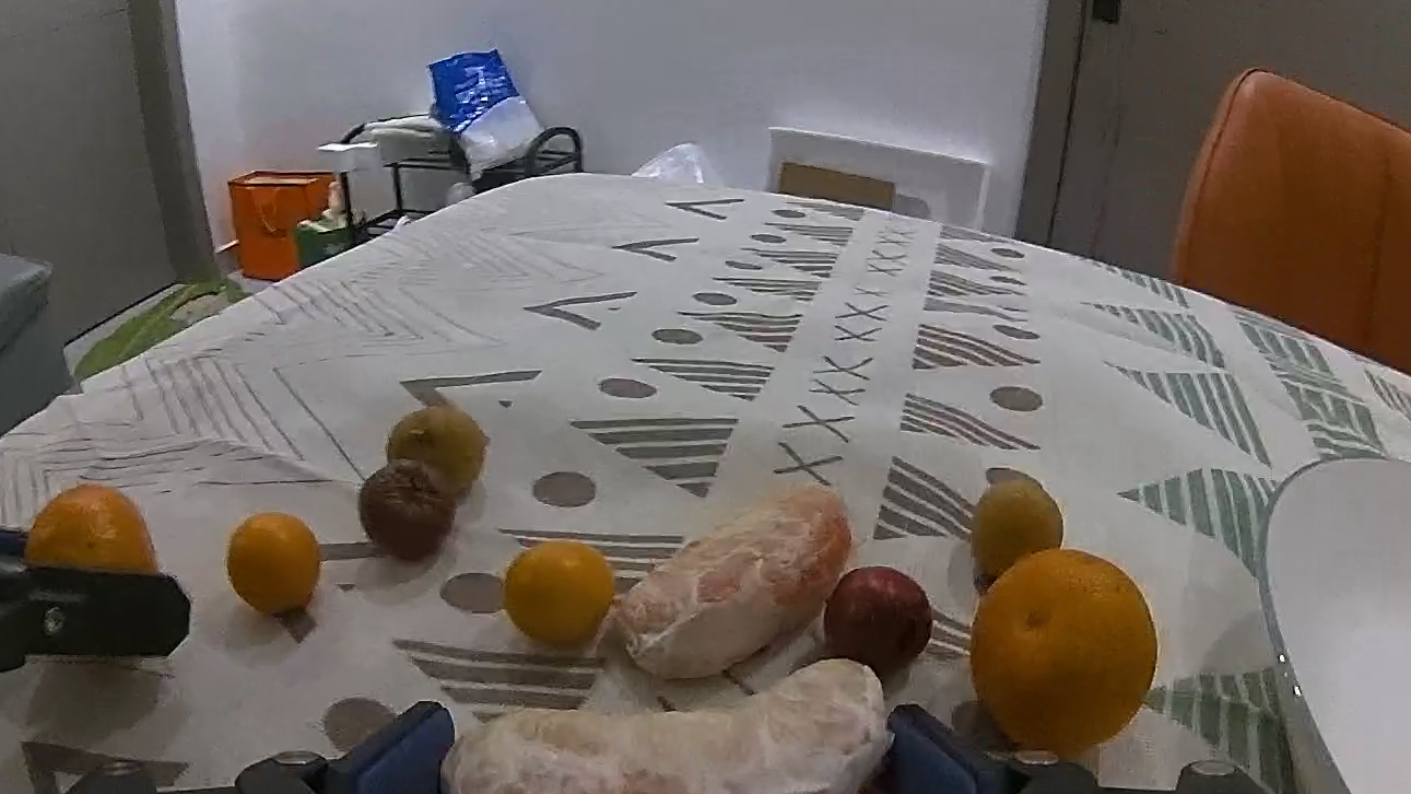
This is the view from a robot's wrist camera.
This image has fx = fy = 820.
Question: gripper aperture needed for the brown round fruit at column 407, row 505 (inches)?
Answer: Best guess: 1.0 in.

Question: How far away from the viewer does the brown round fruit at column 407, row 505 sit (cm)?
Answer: The brown round fruit at column 407, row 505 sits about 20.0 cm away.

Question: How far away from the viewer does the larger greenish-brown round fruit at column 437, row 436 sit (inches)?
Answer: 8.6 in.

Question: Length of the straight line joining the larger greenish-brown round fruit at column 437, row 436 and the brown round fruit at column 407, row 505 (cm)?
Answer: roughly 2.7 cm

